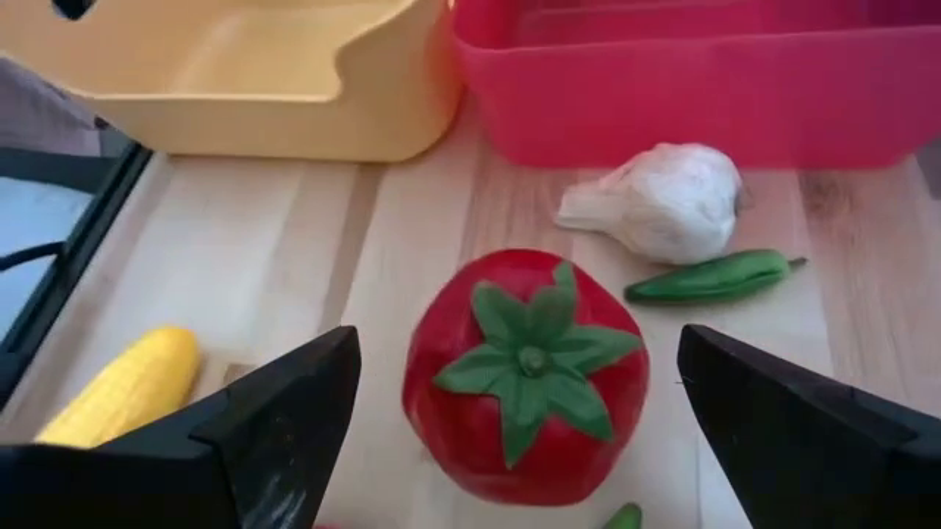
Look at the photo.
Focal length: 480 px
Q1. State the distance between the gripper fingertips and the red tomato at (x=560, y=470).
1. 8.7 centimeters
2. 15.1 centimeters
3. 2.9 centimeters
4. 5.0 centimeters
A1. 3

